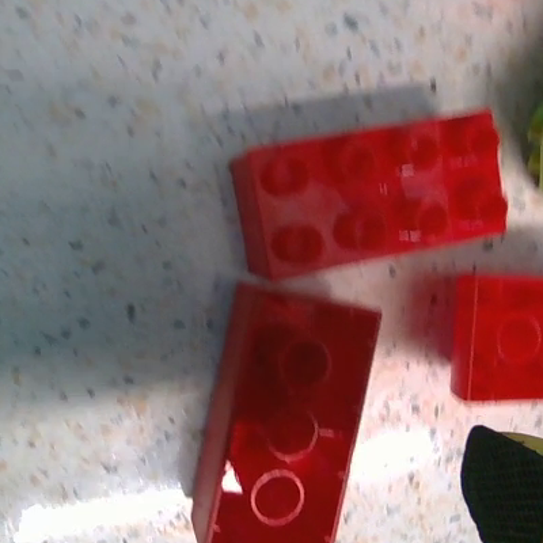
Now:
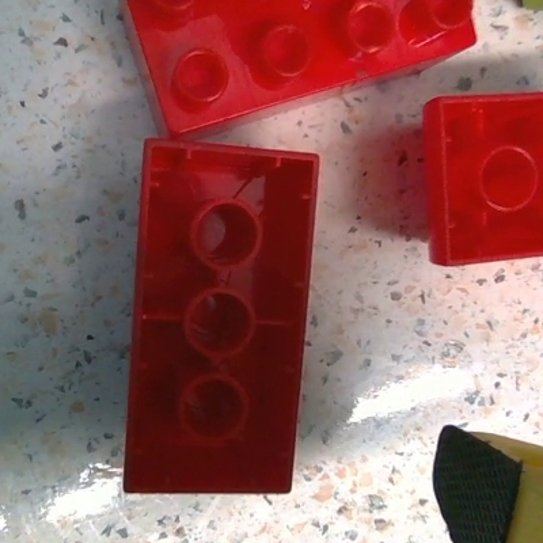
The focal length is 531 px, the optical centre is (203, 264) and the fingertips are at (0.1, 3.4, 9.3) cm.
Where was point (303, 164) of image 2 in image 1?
[370, 318]
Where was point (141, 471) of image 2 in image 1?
out of view
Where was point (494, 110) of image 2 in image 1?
[515, 287]
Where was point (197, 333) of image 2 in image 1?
[273, 438]
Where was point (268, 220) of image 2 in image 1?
[337, 356]
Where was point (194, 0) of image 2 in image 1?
[304, 185]
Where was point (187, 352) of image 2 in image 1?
[262, 451]
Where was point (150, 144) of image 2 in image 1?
[254, 290]
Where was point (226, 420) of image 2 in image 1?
[285, 507]
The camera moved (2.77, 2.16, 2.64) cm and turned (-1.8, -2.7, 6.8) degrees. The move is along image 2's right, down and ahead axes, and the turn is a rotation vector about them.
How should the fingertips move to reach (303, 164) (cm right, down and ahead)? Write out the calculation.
Match in image 1: (370, 318)
Lens distortion: small
Corrected for the turn = (370, 318) rotated by (1.8, 2.7, -6.8) degrees = (402, 280)
Shift in y = 280 − 164 = 116 px
Pixels from centre = 280 − 264 = 16 px
Depth = (focal length × move down − pixels from centre × move ahead) ÷ shift = (531 × 2.16 − 16 × 2.64) ÷ 116 = (1146.96 − 42.24) ÷ 116 = 1104.72 ÷ 116 = 9.5 cm
Right of the camera = (x − centre x) × depth ÷ focal length = (303 − 203) × 9.5 ÷ 531 = 1.8 cm
Down from the camera = (y − centre y) × depth ÷ focal length = (164 − 264) × 9.5 ÷ 531 = -1.8 cm
From the fingertips = (right, down, depth) − fingertips = (1.8, -1.8, 9.5) − (0.1, 3.4, 9.3) = (1.7, -5.2, 0.2) cm
Would the fingertips close on that exact spot? no
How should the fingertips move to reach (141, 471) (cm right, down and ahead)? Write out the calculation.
Match in image 1: out of view, so can't triangulate
Estimated depth ≈ 9.8 cm
Right of the camera = (x − centre x) × depth ÷ focal length = (141 − 203) × 9.8 ÷ 531 = -1.1 cm
Down from the camera = (y − centre y) × depth ÷ focal length = (471 − 264) × 9.8 ÷ 531 = 3.8 cm
From the fingertips = (right, down, depth) − fingertips = (-1.1, 3.8, 9.8) − (0.1, 3.4, 9.3) = (-1.2, 0.4, 0.5) cm
Would the fingertips close on that exact spot? yes
